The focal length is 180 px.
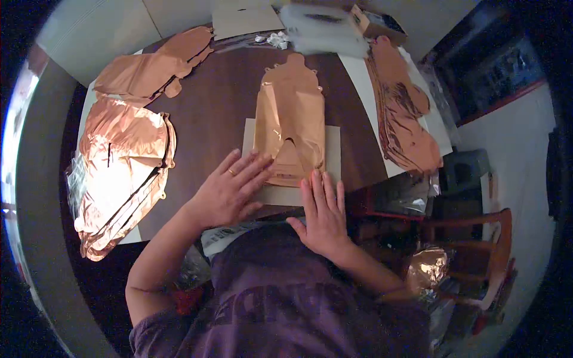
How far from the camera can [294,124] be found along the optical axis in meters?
0.343

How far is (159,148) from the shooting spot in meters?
0.313

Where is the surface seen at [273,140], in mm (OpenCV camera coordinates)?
(-15, -61, 334)

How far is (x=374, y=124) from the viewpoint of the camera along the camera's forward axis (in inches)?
14.84

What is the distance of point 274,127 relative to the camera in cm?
33.8

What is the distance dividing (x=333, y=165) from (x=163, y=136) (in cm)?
35.5

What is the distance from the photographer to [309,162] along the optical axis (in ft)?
1.118

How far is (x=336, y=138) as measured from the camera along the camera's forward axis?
356 mm

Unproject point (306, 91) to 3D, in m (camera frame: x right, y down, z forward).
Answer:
(0.051, -0.169, 0.349)

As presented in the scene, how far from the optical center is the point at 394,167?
0.372 metres

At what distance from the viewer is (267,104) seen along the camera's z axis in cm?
34.2

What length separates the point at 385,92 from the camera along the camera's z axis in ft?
1.290

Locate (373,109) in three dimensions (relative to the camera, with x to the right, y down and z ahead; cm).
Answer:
(21.9, -15.3, 38.3)
